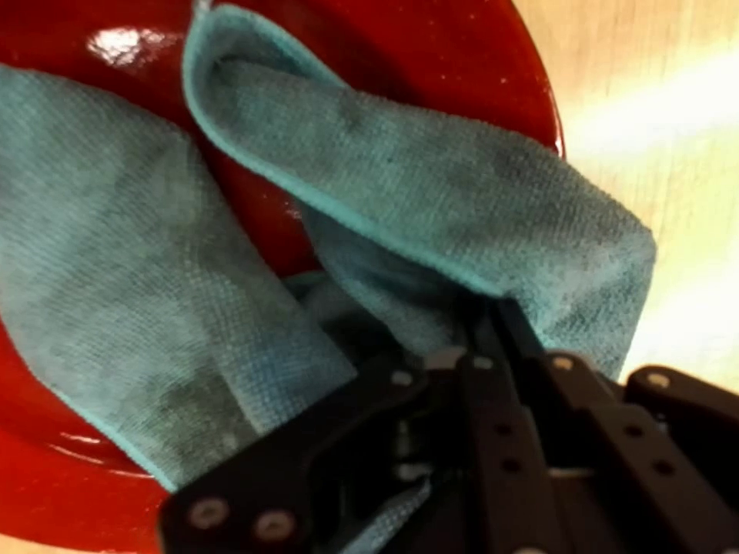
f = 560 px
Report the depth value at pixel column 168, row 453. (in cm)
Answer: Approximately 16.5 cm.
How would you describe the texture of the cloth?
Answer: Fine, ribbed and fuzzy
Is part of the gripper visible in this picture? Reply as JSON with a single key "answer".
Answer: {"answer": "yes"}
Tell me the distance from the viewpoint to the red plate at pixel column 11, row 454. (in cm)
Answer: Approximately 22.3 cm.
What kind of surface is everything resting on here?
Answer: Everything is resting on a light, wood-look surface.
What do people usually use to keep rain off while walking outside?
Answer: An umbrella
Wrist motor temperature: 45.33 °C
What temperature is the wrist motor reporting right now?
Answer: The wrist motor is reporting 45.33 °C.
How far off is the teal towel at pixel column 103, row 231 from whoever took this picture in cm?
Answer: Approximately 16.3 cm.
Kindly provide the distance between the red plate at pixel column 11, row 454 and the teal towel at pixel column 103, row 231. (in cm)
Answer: Approximately 11.9 cm.
